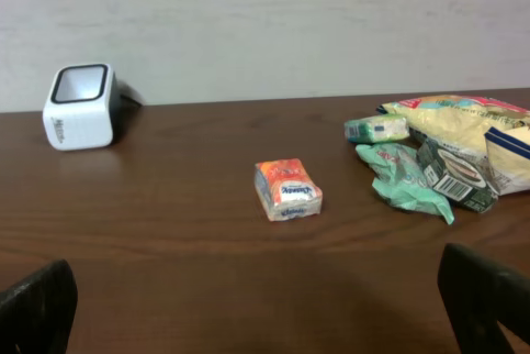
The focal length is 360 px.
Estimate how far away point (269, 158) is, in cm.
45.8
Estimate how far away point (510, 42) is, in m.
0.585
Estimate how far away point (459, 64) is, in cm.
60.2
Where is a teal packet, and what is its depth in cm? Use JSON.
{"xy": [401, 185], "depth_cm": 36.1}
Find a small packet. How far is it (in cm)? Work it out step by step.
Position in the image: (376, 129)
Edges: (344, 134), (407, 124)
Apparent size = sqrt((407 - 344)**2 + (134 - 124)**2) = 64 px
Real size ~ 8.1 cm
Distance = focal length * real size / apparent size = 360 * 8.1 / 64 = 45.6 cm
